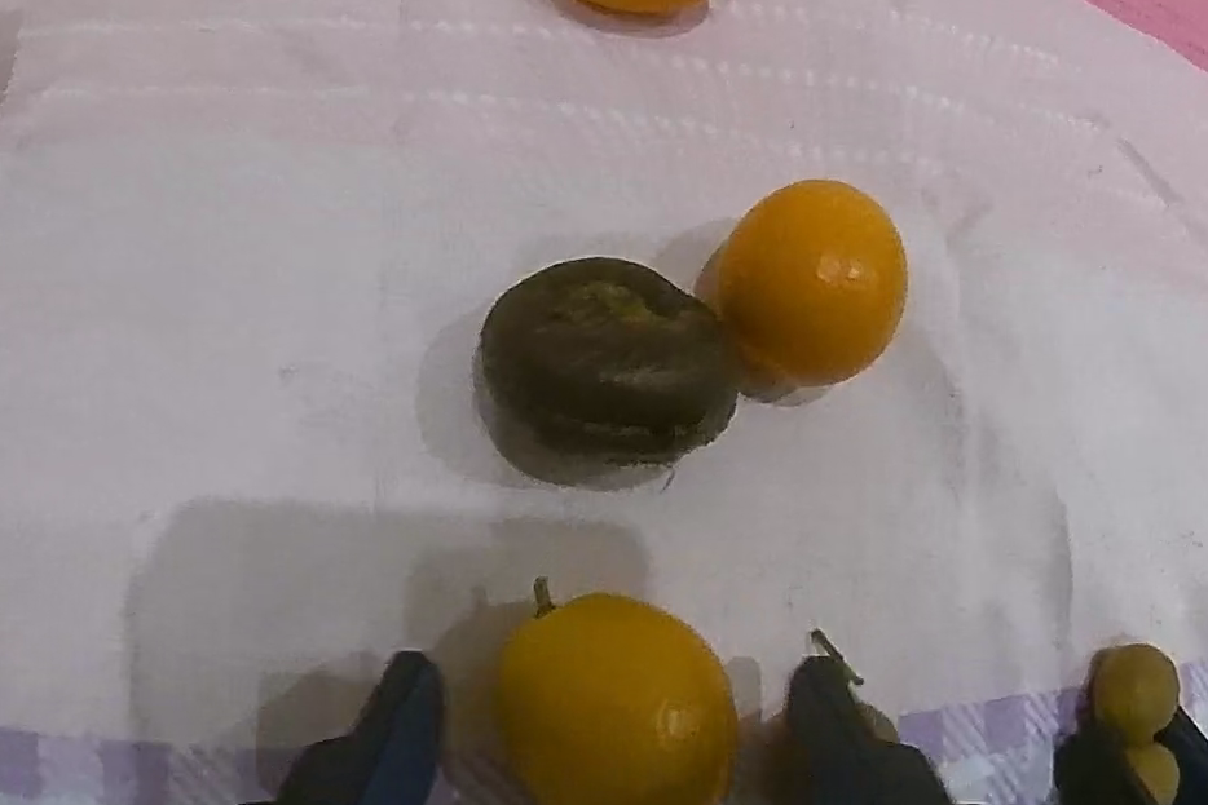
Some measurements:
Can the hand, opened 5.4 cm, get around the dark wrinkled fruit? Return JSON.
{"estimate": true}
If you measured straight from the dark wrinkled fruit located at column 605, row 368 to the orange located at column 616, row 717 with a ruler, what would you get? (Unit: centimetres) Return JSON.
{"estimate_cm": 5.1}
